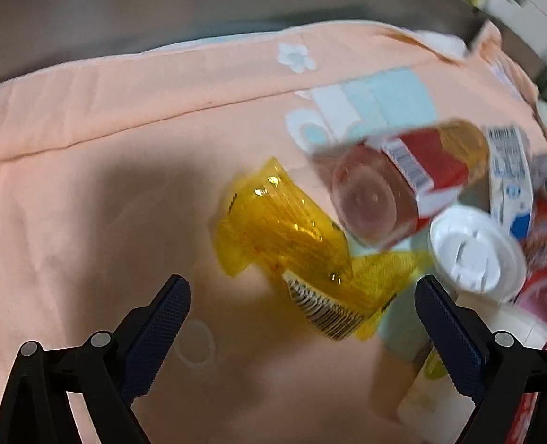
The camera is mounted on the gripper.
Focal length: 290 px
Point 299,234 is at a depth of 5.3 in.
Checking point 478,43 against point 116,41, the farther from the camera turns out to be point 478,43.
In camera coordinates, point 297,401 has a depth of 5.7 in.
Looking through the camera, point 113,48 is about 7.6 in away.
